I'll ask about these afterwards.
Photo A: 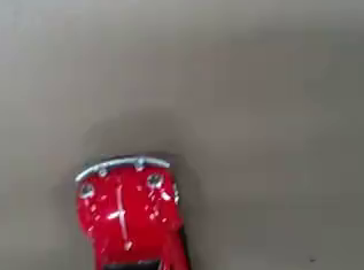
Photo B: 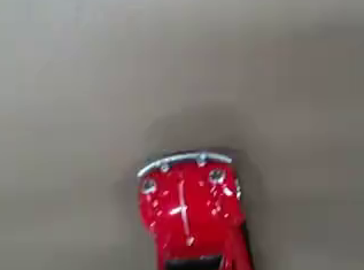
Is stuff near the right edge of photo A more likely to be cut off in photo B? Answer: yes
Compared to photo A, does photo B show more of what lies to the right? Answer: no
